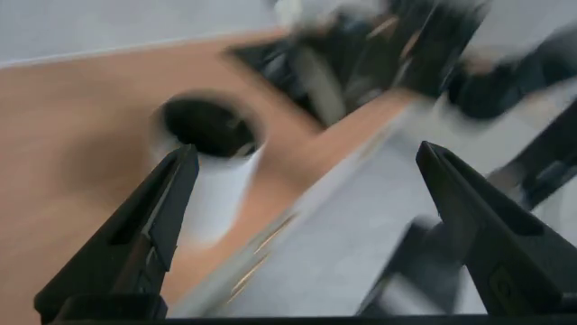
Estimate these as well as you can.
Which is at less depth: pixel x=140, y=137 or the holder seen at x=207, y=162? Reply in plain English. Of pixel x=140, y=137 and the holder seen at x=207, y=162, the one in front from the camera's view is the holder seen at x=207, y=162.
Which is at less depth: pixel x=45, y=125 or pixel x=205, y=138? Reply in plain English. Of pixel x=45, y=125 and pixel x=205, y=138, the one in front from the camera's view is pixel x=205, y=138.
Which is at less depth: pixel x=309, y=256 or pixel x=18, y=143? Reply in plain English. Of pixel x=309, y=256 and pixel x=18, y=143, the one in front from the camera's view is pixel x=18, y=143.
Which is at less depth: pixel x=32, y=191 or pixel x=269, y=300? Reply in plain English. Of pixel x=32, y=191 and pixel x=269, y=300, the one in front from the camera's view is pixel x=32, y=191.
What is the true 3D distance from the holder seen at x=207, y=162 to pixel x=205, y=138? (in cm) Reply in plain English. The holder seen at x=207, y=162 and pixel x=205, y=138 sit about 6.4 cm from each other.
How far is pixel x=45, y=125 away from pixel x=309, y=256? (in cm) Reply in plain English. distance from pixel x=45, y=125 to pixel x=309, y=256 is roughly 125.9 cm
